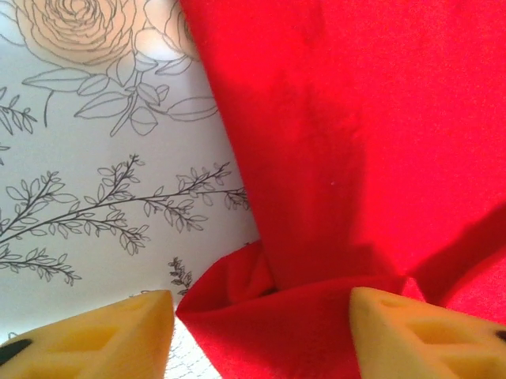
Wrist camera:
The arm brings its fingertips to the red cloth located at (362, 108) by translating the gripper 41mm to the right, 47mm up and 57mm forward.
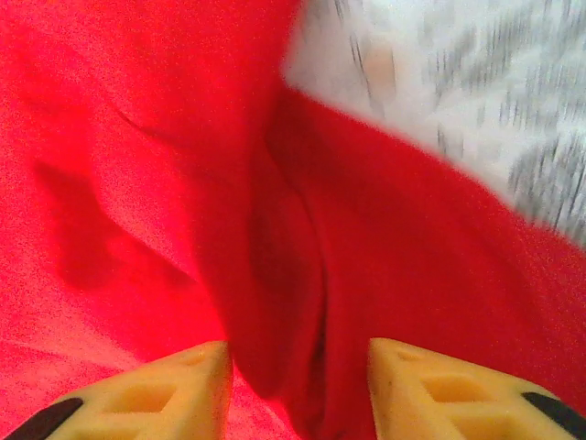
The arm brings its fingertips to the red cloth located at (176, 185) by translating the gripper 39mm to the left, 34mm up and 38mm forward.
